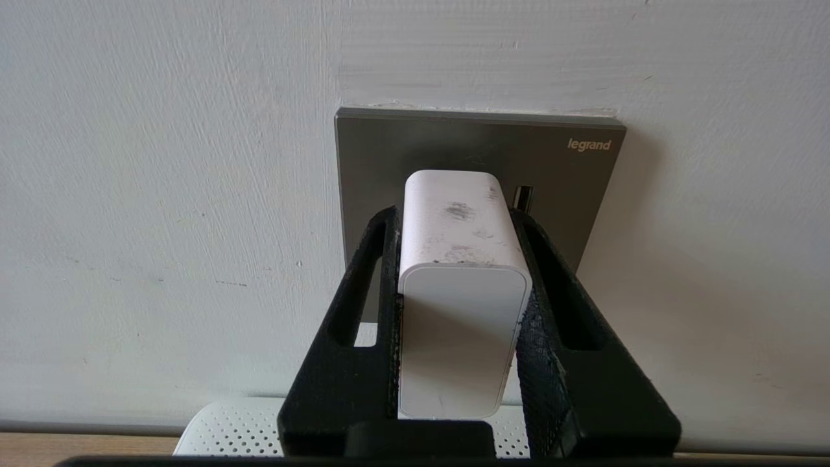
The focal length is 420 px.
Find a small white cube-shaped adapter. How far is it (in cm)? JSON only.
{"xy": [465, 284], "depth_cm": 9.3}
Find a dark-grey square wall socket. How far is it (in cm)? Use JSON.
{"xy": [548, 154], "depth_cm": 12.3}
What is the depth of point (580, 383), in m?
0.072
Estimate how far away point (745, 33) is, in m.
0.110
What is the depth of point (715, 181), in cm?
13.7
